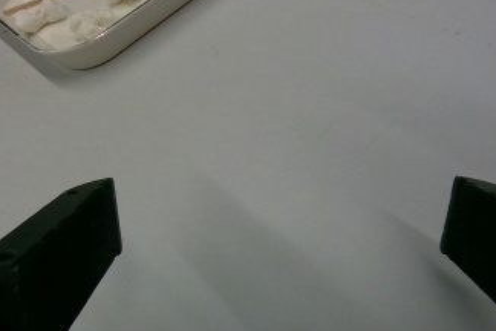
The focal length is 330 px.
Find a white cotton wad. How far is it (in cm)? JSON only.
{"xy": [49, 11], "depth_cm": 21.3}
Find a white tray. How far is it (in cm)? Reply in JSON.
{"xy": [143, 13], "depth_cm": 18.2}
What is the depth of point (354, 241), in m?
0.111
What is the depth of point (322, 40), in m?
0.167
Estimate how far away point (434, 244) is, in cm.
10.6
